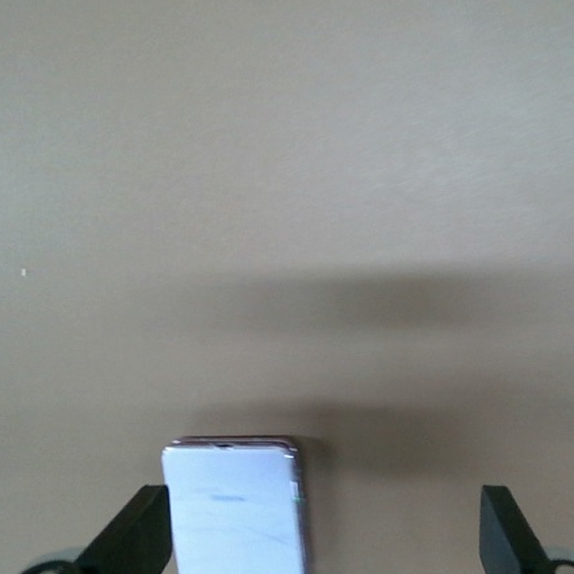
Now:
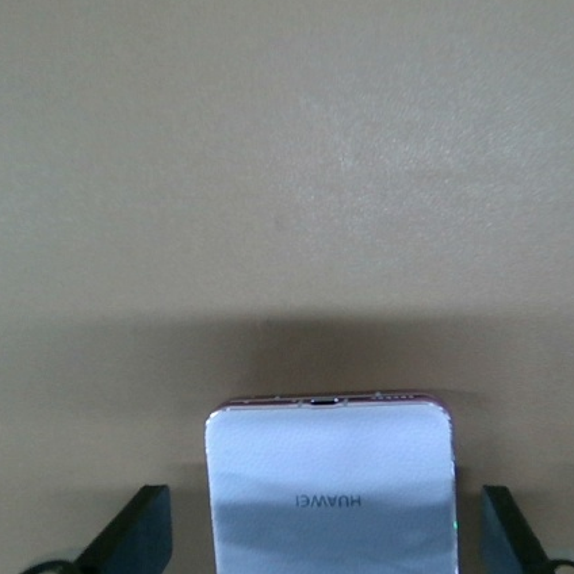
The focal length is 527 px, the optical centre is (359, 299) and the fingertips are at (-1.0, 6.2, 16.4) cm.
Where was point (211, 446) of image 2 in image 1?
[166, 465]
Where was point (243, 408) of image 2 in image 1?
[181, 447]
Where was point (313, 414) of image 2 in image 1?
[218, 452]
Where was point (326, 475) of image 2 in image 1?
[225, 485]
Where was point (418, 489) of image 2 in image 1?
[273, 494]
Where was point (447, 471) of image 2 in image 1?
[287, 487]
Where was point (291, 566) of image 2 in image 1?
[211, 532]
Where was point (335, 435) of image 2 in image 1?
[229, 464]
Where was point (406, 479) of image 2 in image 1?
[267, 489]
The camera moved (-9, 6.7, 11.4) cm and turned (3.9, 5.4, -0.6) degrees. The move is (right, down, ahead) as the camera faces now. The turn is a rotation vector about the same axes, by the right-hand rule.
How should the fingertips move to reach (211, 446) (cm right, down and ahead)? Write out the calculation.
Match in image 1: (166, 465)
Lens distortion: small
Corrected for the turn = (166, 465) rotated by (-3.9, -5.4, 0.6) degrees = (100, 511)
Shift in x = 100 - 211 = -111 px
Pixels from centre = 100 - 359 = -259 px
Depth = (focal length * move right - pixels from centre * move ahead) / shift = (527 * (-9) - (-259) * 11.4) / (-111) = (-4743 - (-2952.6)) / (-111) = -1790.4 / (-111) = 16.1 cm
Right of the camera = (x - centre x) * depth / focal length = (211 - 359) * 16.1 / 527 = -4.5 cm
Down from the camera = (y - centre y) * depth / focal length = (446 - 299) * 16.1 / 527 = 4.5 cm
Offset = (right, down, depth) - fingertips = (-4.5, 4.5, 16.1) - (-1.0, 6.2, 16.4) = (-3.5, -1.7, -0.3) cm
Would closing now pinch that exact spot? no
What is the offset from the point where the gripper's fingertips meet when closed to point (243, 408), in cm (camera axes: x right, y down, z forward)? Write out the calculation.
Match in image 1: (181, 447)
Lens distortion: small
Corrected for the turn = (181, 447) rotated by (-3.9, -5.4, 0.6) degrees = (117, 491)
Shift in x = 117 - 243 = -126 px
Pixels from centre = 117 - 359 = -242 px
Depth = (focal length * move right - pixels from centre * move ahead) / shift = (527 * (-9) - (-242) * 11.4) / (-126) = (-4743 - (-2758.8)) / (-126) = -1984.2 / (-126) = 15.7 cm
Right of the camera = (x - centre x) * depth / focal length = (243 - 359) * 15.7 / 527 = -3.5 cm
Down from the camera = (y - centre y) * depth / focal length = (408 - 299) * 15.7 / 527 = 3.2 cm
Offset = (right, down, depth) - fingertips = (-3.5, 3.2, 15.7) - (-1.0, 6.2, 16.4) = (-2.5, -3.0, -0.7) cm
Would closing now pinch that exact spot? no
